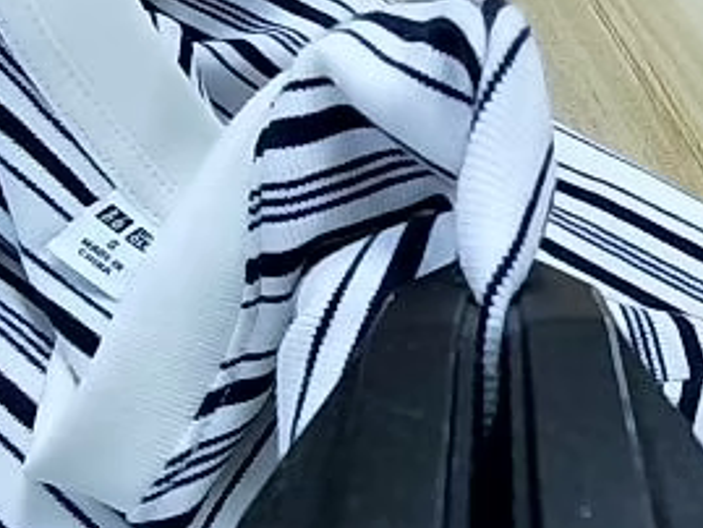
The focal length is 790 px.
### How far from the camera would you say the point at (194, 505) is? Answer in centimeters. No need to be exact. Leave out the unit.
13

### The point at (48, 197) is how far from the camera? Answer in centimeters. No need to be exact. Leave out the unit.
16

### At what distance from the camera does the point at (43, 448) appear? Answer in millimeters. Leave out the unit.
136

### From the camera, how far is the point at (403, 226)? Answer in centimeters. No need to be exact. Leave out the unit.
10

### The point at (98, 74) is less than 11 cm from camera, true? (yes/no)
No.

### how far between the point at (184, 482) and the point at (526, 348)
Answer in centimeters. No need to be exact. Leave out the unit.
7

